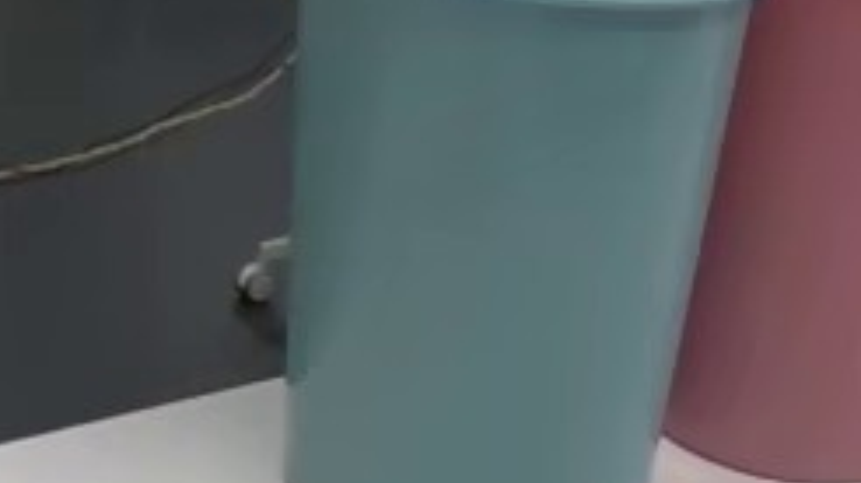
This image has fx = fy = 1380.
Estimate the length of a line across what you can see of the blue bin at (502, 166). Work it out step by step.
True size ≈ 14.2 cm
Edge pixels: (297, 226), (699, 233)
Apparent size = sqrt((699 - 297)^2 + (233 - 226)^2) = 402 px
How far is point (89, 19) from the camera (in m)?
4.073
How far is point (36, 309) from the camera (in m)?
2.519
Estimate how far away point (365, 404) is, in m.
0.484
